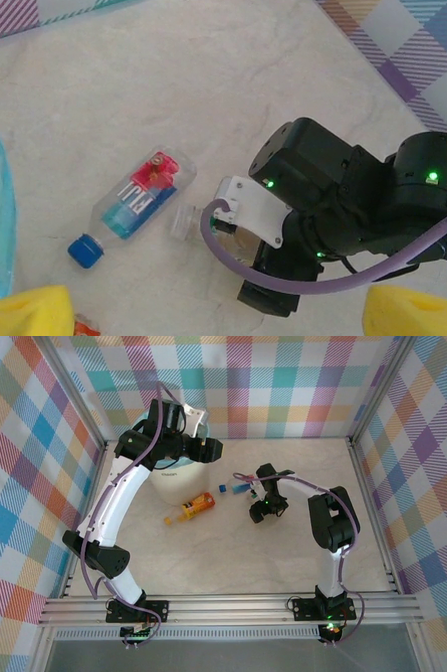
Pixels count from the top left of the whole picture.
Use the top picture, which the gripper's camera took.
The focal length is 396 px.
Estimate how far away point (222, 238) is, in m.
0.459
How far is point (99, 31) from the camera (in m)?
0.563
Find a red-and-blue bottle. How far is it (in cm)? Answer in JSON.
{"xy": [142, 195], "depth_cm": 42.0}
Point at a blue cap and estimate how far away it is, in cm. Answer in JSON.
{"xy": [86, 252], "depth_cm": 39.3}
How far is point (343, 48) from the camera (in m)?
0.705
